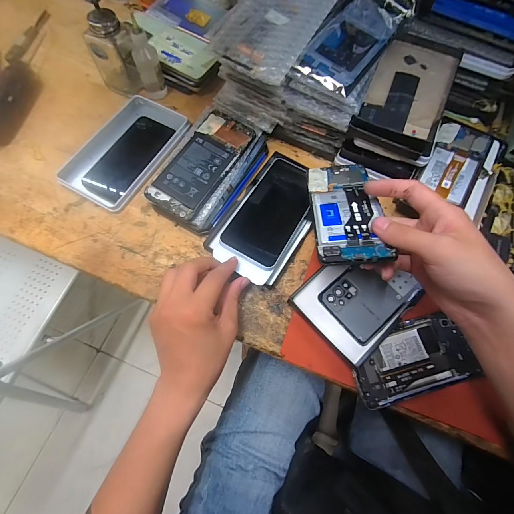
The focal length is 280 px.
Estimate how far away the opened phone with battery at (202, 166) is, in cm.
38.0
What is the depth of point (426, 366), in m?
0.31
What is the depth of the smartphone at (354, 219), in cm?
31.3
